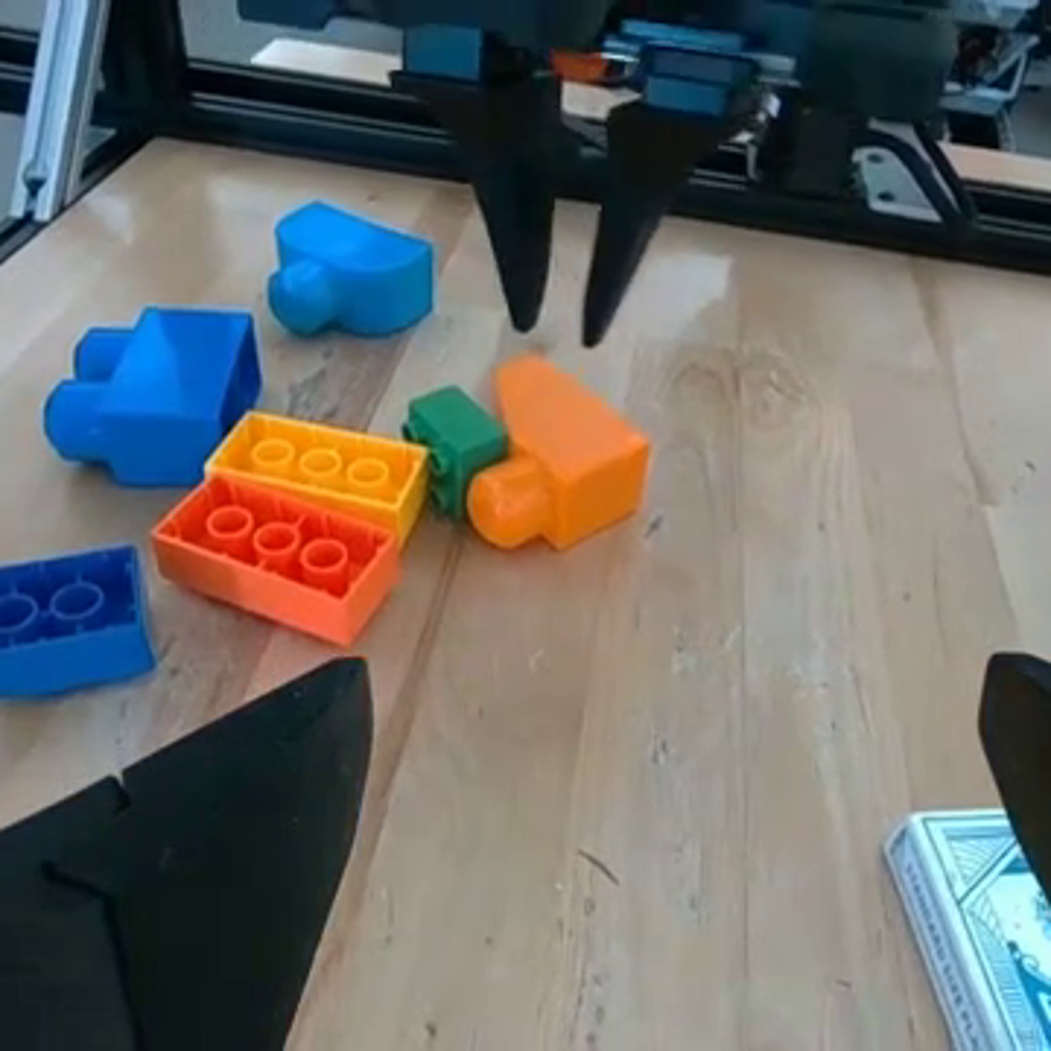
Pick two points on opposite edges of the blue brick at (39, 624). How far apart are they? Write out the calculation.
True size: about 3.8 cm
Opposite edges: (29, 561), (51, 694)
Size in the image = sqrt((51 - 29)^2 + (694 - 561)^2) = 135 px
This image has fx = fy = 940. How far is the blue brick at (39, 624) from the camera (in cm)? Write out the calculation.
Depth = focal length * true size / size in the image = 940 * 3.8 / 135 = 26.5 cm
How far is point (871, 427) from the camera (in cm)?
38.9
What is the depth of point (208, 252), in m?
0.433
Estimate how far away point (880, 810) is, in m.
0.257
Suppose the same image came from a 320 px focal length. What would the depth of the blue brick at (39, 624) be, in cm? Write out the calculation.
Depth = focal length * true size / size in the image = 320 * 3.8 / 135 = 9.0 cm
